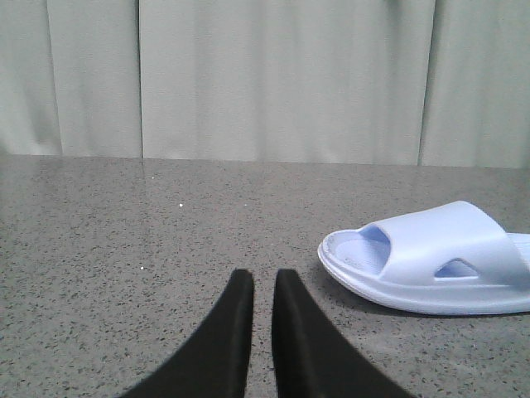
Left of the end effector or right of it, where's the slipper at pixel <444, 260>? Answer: right
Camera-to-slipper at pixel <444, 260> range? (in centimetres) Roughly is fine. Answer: about 28 centimetres
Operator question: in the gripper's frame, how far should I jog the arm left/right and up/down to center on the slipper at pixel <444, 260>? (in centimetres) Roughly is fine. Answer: right 12 centimetres, then down 8 centimetres
